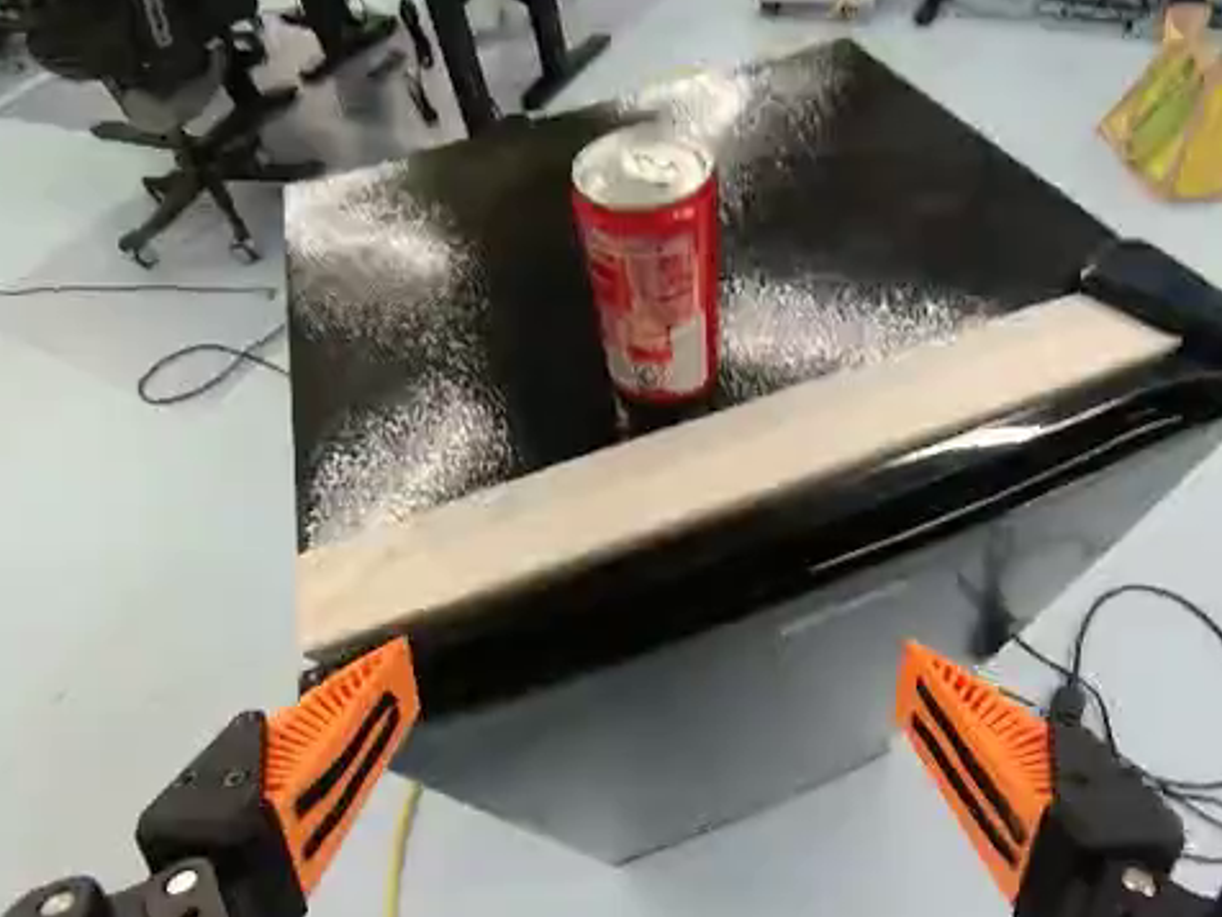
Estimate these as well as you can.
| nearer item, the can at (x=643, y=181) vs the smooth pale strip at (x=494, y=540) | The can. |
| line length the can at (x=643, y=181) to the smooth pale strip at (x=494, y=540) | 160 mm. |
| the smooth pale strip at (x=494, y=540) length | 427 mm. |
